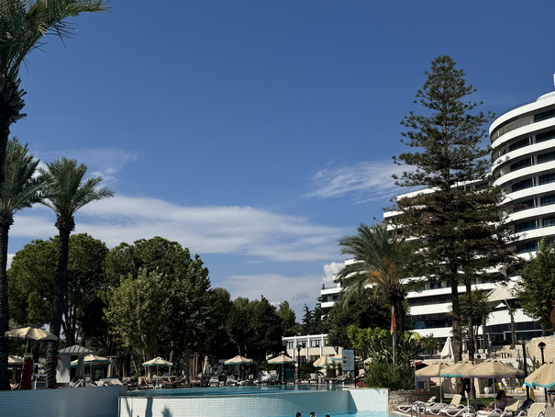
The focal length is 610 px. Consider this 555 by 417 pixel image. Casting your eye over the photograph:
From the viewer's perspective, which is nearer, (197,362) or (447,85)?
(447,85)

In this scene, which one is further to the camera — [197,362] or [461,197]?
[197,362]

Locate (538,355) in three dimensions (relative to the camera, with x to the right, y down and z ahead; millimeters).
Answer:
(15103, 8478, 33701)

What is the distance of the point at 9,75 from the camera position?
9.53 meters

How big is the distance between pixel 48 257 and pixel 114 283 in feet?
20.9

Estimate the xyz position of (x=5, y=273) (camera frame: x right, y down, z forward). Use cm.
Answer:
(-1159, 282, 2699)

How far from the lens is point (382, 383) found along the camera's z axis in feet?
99.6

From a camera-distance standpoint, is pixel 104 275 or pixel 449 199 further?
pixel 104 275

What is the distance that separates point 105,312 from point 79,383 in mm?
9574

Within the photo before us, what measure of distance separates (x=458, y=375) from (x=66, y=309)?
42.0 m

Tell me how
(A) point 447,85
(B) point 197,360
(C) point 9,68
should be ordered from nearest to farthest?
(C) point 9,68
(A) point 447,85
(B) point 197,360

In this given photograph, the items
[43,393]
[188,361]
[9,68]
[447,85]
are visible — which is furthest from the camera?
[188,361]

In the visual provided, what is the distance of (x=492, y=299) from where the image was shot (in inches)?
1381

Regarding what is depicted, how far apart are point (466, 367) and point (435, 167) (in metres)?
14.9

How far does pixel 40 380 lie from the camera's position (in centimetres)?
3085

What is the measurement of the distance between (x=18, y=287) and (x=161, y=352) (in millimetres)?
15365

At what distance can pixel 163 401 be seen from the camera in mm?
28081

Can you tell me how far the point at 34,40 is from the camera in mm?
9743

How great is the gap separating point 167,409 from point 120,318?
16.5 m

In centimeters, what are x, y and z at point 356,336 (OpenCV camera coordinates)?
(728, 1179, 5490)

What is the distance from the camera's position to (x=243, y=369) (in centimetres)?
7075

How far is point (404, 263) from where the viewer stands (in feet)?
117

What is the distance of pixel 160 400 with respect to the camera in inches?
1110
